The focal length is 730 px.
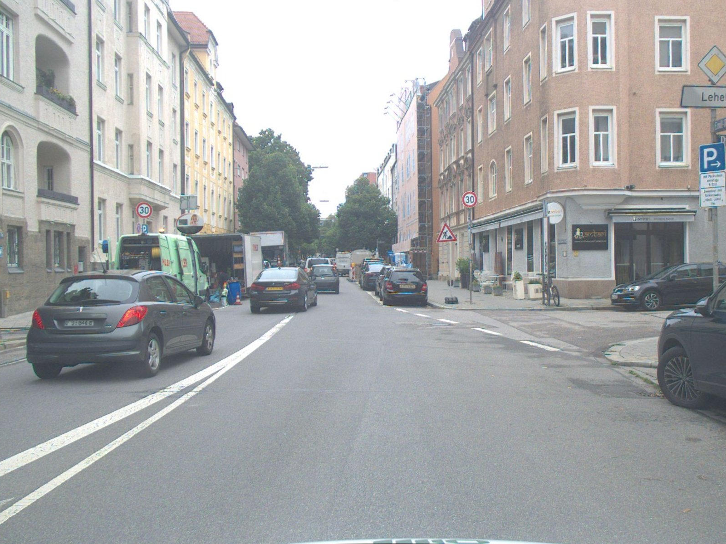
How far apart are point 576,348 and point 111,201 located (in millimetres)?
27722

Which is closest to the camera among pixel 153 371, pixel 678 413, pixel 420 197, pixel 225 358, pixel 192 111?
pixel 678 413

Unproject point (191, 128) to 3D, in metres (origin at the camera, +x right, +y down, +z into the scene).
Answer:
(-12.88, -10.30, 55.76)

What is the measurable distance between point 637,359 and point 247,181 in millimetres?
66319

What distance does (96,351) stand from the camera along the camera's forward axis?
9.81 m

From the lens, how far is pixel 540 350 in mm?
13694

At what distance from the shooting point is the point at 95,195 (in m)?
33.4

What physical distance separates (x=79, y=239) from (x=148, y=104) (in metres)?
11.7

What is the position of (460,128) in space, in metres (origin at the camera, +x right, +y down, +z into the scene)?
(6.72, -9.40, 50.08)

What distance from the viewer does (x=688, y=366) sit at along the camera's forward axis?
8258 millimetres

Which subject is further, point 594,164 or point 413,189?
point 413,189

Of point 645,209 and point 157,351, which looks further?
point 645,209

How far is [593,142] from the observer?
26924 millimetres

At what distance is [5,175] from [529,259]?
21.3m

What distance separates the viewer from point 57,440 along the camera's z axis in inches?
262

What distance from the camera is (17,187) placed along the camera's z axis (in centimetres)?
2584

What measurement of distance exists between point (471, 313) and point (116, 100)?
22.7 meters

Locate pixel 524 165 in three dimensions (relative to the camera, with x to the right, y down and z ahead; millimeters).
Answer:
(7400, -4639, 33204)

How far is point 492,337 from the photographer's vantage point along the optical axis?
1602cm

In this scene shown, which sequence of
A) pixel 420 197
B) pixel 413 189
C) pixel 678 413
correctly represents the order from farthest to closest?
pixel 420 197, pixel 413 189, pixel 678 413

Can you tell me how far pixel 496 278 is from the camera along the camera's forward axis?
117ft

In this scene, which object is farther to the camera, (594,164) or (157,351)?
(594,164)

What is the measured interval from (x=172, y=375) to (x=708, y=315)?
7195 millimetres
